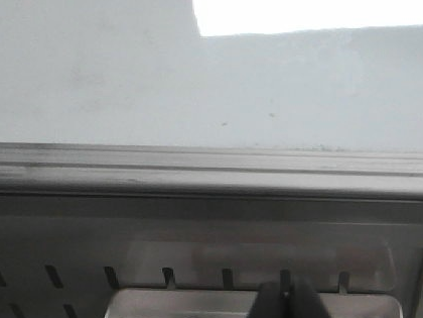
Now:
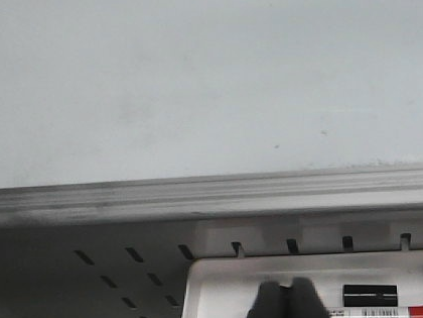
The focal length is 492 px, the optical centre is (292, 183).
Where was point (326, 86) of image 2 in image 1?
[279, 73]
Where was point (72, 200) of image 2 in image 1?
[0, 158]
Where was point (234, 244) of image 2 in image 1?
[165, 271]
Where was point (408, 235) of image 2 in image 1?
[346, 276]
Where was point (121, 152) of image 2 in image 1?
[64, 115]
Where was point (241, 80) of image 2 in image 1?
[198, 59]
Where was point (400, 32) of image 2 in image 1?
[349, 34]
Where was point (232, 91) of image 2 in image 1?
[187, 68]
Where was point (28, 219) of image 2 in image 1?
out of view
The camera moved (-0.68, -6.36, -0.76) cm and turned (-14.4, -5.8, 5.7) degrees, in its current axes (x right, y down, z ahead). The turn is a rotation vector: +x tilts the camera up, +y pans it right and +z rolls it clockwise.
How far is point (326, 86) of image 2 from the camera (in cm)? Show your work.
In image 1: (279, 73)
Lens distortion: small
With the camera's turn undone = (279, 73) rotated by (14.4, 5.8, -5.7) degrees = (312, -68)
Parallax in y = -68 - 86 = -154 px
Pixels from centre = -68 - 183 = -251 px
Depth = (focal length × move down - pixels from centre × move ahead) / parallax = (492 × (-6.36) - (-251) × (-0.76)) / (-154) = (-3129.12 - 190.76) / (-154) = -3319.88 / (-154) = 21.6 cm
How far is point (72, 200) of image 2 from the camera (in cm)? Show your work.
In image 1: (0, 158)
Lens distortion: too large to triangulate
Depth by eye ≈ 23.3 cm
